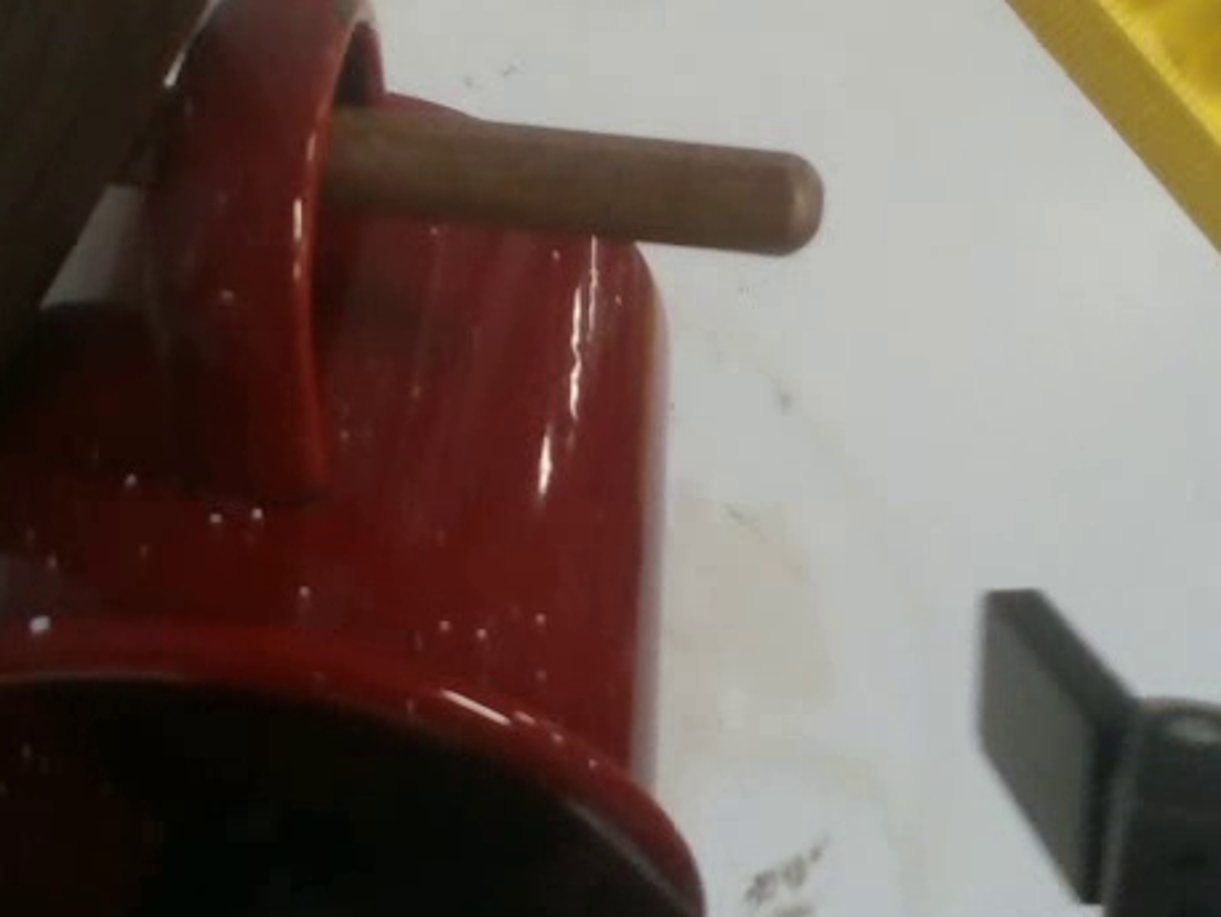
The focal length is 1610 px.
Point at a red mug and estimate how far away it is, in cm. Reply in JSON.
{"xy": [339, 481], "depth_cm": 14.6}
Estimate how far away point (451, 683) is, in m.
0.13
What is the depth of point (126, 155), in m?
0.14
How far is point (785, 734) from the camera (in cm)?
33.7
